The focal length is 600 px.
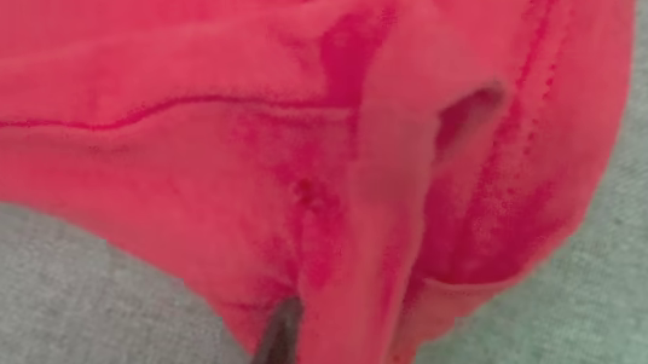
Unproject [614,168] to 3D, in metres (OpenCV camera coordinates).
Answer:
(0.047, -0.002, 0.100)

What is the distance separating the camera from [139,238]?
0.102m

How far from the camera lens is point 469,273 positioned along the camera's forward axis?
9.6cm

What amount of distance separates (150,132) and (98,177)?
0.042 feet

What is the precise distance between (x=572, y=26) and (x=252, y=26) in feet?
0.175

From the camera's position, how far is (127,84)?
10.2 cm

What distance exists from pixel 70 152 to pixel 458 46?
0.223 ft

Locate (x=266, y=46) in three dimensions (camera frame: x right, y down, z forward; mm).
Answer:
(-9, -22, 99)

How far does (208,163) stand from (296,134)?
0.63 inches

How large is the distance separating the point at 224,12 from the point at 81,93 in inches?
1.17

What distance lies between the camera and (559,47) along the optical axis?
0.101m

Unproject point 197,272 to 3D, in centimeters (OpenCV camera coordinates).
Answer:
(-2.1, 1.5, 9.9)

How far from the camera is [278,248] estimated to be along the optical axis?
9.6 centimetres

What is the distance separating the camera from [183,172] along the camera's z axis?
0.102 m

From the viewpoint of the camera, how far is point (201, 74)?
0.100 metres

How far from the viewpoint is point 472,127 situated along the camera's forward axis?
0.313ft

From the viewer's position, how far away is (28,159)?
4.12 inches
